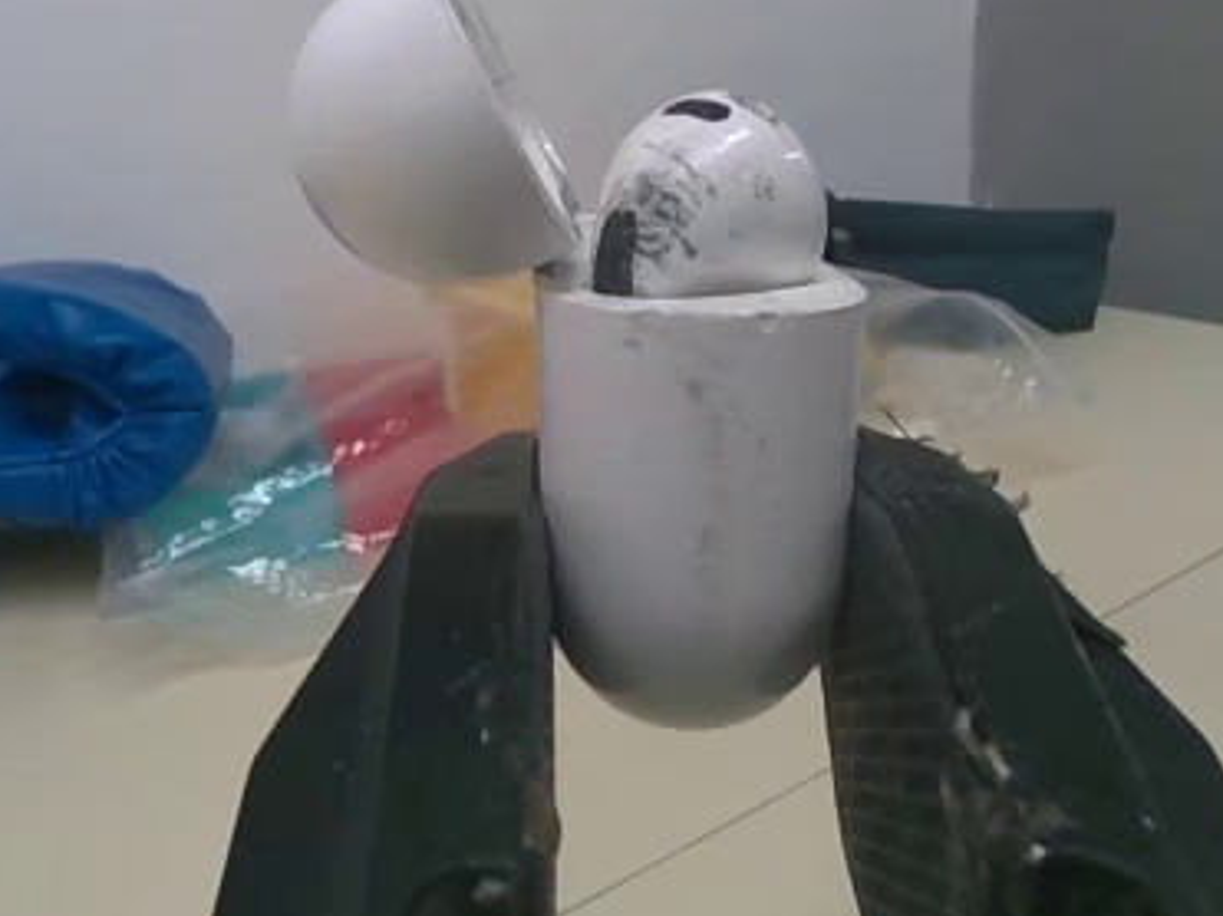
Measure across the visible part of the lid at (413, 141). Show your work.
Real size ≈ 1.9 cm
Endpoints: (340, 2), (484, 276)
Size in pixels = √((484 − 340)² + (276 − 2)²) = 310 px
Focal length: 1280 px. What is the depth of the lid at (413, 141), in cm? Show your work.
Depth = focal length × real size / size in pixels = 1280 × 1.9 / 310 = 7.8 cm
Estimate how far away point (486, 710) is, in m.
0.064
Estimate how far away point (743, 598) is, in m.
0.079
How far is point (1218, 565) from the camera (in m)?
0.406
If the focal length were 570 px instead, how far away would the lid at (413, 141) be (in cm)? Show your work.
Depth = focal length × real size / size in pixels = 570 × 1.9 / 310 = 3.5 cm
